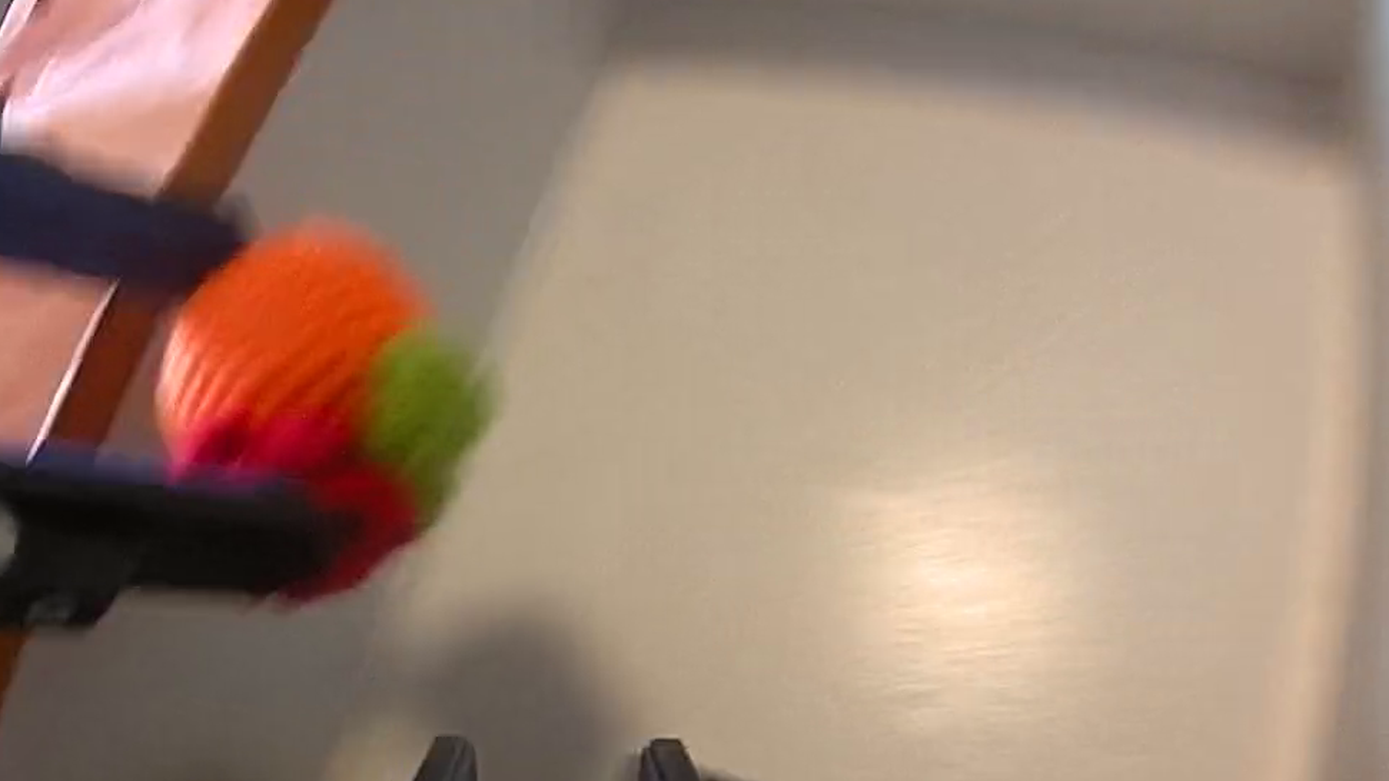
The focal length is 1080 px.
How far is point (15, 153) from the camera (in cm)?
13.2
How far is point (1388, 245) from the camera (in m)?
0.160
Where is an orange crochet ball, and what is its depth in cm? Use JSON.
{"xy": [292, 323], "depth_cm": 14.7}
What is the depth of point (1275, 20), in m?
0.206
